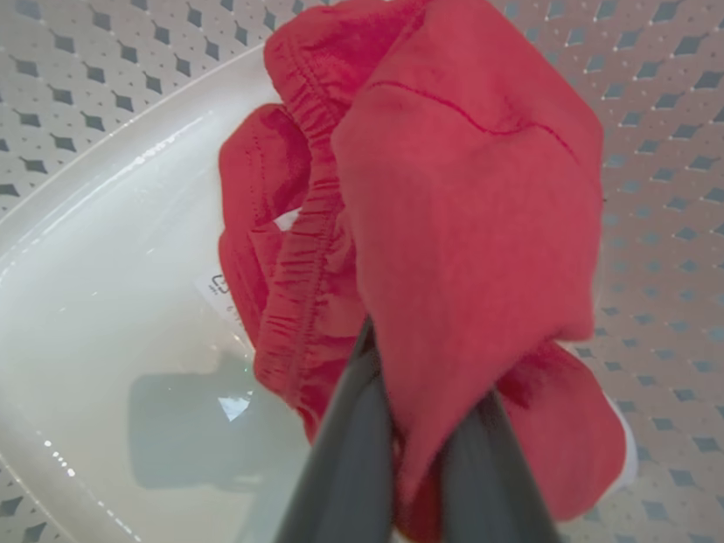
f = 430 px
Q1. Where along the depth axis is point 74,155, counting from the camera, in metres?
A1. 0.162 metres.

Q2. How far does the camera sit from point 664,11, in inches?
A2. 3.9 inches.

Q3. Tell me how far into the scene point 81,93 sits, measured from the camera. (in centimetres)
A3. 14.5 centimetres.

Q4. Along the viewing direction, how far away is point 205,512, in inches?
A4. 7.3 inches.

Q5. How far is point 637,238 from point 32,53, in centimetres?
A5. 19.7 centimetres.

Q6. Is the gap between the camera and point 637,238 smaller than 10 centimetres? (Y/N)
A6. N.

